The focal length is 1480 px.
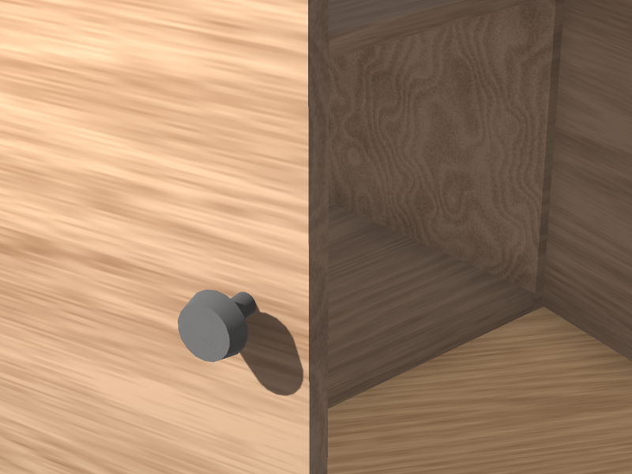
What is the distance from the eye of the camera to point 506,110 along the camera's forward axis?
1.061 meters

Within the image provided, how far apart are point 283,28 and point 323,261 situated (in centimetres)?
9.3

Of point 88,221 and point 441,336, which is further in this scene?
point 441,336

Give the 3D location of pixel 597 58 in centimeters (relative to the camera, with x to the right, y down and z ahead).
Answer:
(18.8, -11.9, 98.6)

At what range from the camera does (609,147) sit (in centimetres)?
99.5

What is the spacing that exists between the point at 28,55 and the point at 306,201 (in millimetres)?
135

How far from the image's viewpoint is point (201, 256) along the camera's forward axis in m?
0.577

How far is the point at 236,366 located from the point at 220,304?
1.92 inches

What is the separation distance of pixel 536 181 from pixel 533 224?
1.35 inches

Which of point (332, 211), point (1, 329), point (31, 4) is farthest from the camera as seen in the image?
point (332, 211)

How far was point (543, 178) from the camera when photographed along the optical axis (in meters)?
1.053

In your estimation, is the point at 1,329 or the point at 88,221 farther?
the point at 1,329

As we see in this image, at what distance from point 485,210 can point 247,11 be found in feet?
1.990

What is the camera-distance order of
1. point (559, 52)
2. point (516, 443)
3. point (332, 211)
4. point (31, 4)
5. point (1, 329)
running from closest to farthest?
point (31, 4)
point (1, 329)
point (516, 443)
point (559, 52)
point (332, 211)

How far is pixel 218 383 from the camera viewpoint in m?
0.598

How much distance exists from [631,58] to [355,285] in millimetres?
274

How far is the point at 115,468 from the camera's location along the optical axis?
65.1 cm

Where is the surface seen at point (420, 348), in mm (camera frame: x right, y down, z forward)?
(72, 77, 1021)

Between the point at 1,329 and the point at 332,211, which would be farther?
the point at 332,211

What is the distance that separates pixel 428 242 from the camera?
3.822 feet

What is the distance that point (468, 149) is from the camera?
1102 millimetres

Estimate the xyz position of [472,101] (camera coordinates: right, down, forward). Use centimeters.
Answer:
(11.5, -10.0, 108.5)

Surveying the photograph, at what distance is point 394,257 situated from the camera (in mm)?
1147
